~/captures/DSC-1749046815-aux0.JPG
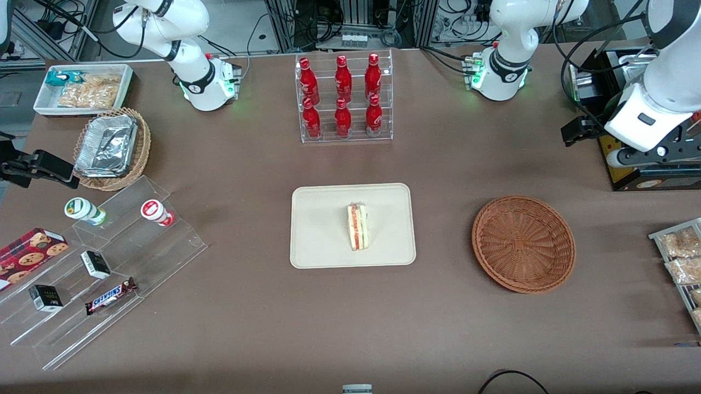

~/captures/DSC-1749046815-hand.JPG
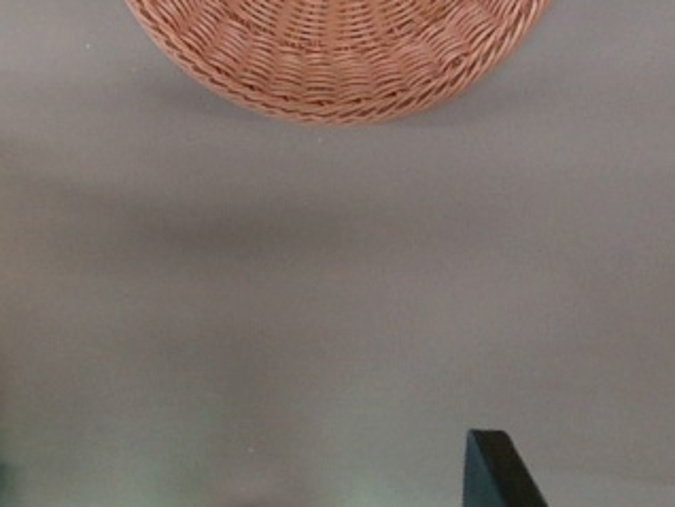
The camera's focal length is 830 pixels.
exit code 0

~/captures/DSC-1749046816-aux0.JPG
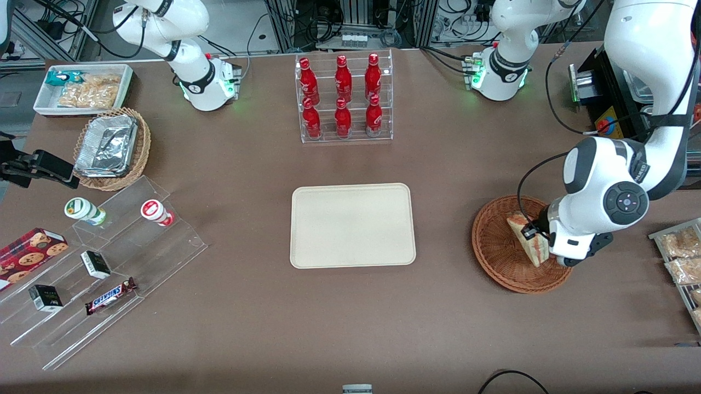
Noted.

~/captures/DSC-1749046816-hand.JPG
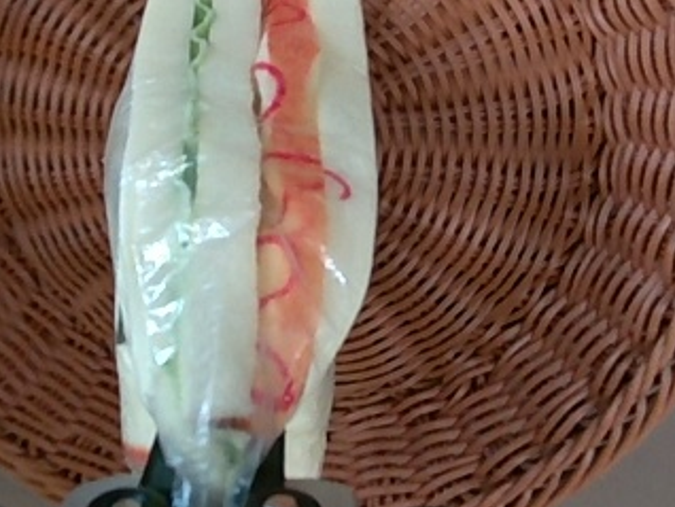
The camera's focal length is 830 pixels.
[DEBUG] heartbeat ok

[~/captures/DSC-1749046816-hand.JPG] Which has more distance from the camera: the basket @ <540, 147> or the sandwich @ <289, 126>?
basket
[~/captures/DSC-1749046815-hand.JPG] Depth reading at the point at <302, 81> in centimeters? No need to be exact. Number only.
54
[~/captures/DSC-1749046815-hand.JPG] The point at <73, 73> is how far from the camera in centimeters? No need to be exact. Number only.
58
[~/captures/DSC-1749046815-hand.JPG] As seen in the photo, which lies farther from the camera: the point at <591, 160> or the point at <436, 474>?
point at <436, 474>
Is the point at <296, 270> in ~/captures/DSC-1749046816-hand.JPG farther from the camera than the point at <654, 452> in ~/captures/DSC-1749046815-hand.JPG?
Nope.
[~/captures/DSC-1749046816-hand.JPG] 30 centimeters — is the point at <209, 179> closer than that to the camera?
Yep.
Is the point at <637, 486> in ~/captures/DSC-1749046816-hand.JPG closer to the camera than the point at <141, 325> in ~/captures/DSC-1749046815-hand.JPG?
Yep.
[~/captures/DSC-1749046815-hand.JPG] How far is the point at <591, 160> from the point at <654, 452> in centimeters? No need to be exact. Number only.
26
